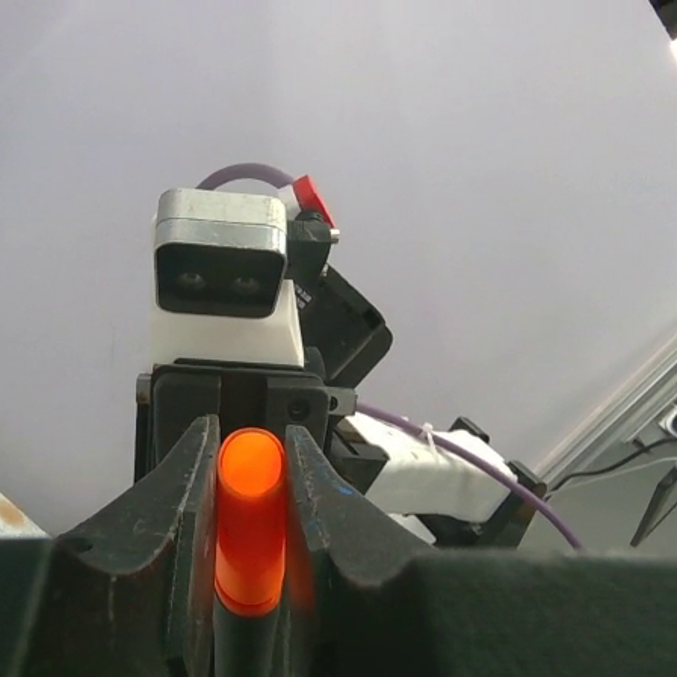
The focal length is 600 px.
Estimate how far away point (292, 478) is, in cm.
10.7
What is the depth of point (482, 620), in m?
0.031
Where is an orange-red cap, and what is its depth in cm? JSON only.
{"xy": [250, 499], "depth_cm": 11.9}
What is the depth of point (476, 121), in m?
0.704
